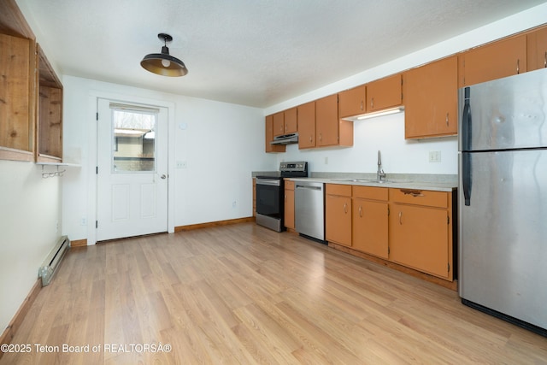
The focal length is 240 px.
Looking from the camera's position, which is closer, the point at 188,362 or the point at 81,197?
the point at 188,362

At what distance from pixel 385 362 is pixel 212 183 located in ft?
12.3

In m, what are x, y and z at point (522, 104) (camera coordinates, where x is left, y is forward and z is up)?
(-1.65, 1.59, 0.52)

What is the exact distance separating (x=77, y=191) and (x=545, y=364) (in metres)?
4.77

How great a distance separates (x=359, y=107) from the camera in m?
3.10

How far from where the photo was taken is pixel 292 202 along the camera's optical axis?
12.7 ft

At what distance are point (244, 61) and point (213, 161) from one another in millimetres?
2094

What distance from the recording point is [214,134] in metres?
4.48

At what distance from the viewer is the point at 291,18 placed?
206 centimetres

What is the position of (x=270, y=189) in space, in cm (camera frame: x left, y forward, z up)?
(5, 429, -12)

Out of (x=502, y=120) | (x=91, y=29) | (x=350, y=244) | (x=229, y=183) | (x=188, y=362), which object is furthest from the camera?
(x=229, y=183)

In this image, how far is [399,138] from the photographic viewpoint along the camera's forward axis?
2.97 meters

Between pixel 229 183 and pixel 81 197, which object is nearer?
pixel 81 197

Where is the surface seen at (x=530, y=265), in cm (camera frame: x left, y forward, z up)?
(-169, 157, -54)

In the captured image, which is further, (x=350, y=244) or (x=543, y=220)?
(x=350, y=244)

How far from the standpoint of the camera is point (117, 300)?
1939 mm

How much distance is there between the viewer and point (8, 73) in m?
1.82

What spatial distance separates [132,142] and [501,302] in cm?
457

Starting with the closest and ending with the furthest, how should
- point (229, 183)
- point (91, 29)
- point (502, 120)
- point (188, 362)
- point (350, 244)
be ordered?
point (188, 362), point (502, 120), point (91, 29), point (350, 244), point (229, 183)

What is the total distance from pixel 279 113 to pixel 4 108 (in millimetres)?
3578

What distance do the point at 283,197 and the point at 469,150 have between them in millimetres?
2687

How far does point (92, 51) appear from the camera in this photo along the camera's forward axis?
8.61 ft

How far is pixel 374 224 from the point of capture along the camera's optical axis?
2689 mm
